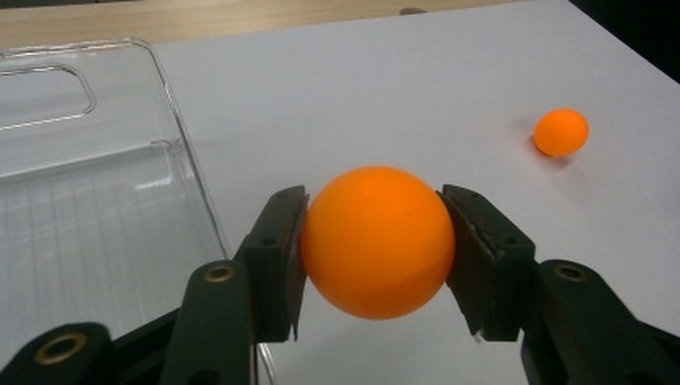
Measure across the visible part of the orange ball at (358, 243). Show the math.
Real size ~ 3.6 cm
Edge pixels: (302, 243), (454, 243)
Apparent size = 454 - 302 = 152 px
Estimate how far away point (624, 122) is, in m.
0.36
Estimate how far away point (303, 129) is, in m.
0.27
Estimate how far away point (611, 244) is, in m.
0.27
